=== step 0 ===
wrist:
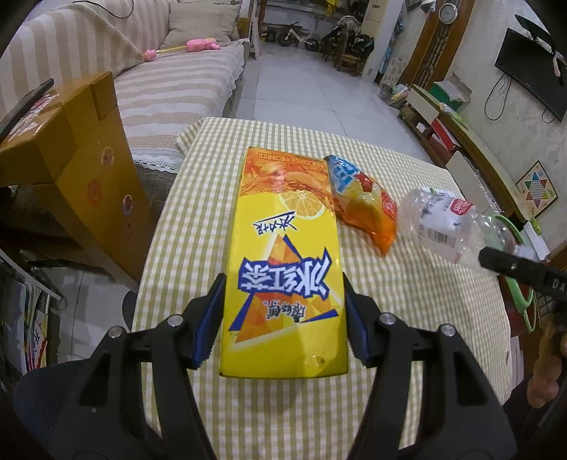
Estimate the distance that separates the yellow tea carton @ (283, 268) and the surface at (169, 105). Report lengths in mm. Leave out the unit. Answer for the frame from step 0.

544

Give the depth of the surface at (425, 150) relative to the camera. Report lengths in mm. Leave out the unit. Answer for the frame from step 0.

1444

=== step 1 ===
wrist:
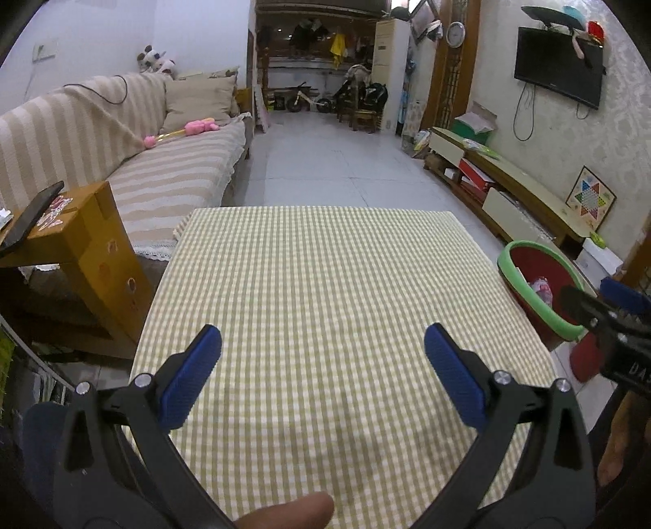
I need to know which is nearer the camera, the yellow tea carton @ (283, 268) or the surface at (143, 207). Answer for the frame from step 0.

yellow tea carton @ (283, 268)

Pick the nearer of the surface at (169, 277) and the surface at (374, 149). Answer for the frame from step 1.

surface at (169, 277)

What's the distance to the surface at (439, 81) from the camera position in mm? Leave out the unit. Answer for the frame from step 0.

1307

